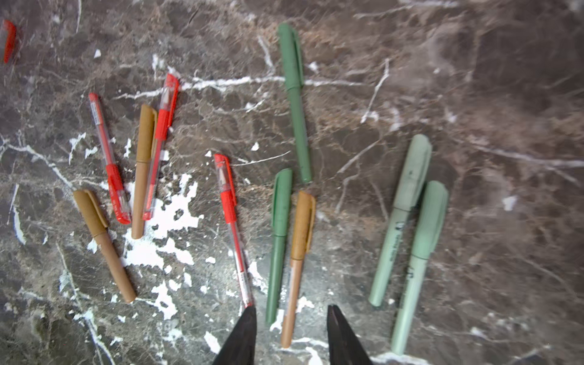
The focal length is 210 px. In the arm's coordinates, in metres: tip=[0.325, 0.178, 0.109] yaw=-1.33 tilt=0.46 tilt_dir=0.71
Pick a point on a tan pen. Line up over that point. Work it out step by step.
Tan pen: pixel (292, 285)
Spot straight below the gripper: (311, 234)
Offset right in the image ≈ -0.016 m
Offset up in the image ≈ -0.043 m
Image right, in the arm's axes = (cos(yaw), sin(yaw)) = (cos(-1.33), sin(-1.33)) = (0.238, -0.971)
Image up, in the arm's axes = (-sin(yaw), cos(yaw)) = (0.971, 0.238)
Move = offset right · image right + offset up · image up = -0.016 · (0.238, -0.971) + (-0.043) · (0.971, 0.238) = (-0.046, 0.005) m
Target = tip + move = (0.325, 0.178) + (-0.046, 0.005) = (0.279, 0.183) m
Distance to move = √((-0.046)² + 0.005²) = 0.046 m
Lined up before moving (within 0.02 m)? 0.046 ≥ 0.02, so no
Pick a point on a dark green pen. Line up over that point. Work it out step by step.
Dark green pen: pixel (274, 268)
Spot straight below the gripper: (311, 234)
Offset right in the image ≈ -0.033 m
Offset up in the image ≈ -0.029 m
Image right, in the arm's axes = (cos(yaw), sin(yaw)) = (cos(-1.33), sin(-1.33)) = (0.238, -0.971)
Image up, in the arm's axes = (-sin(yaw), cos(yaw)) = (0.971, 0.238)
Move = offset right · image right + offset up · image up = -0.033 · (0.238, -0.971) + (-0.029) · (0.971, 0.238) = (-0.036, 0.025) m
Target = tip + move = (0.325, 0.178) + (-0.036, 0.025) = (0.289, 0.203) m
Distance to move = √((-0.036)² + 0.025²) = 0.044 m
Lined up before moving (within 0.02 m)? 0.044 ≥ 0.02, so no
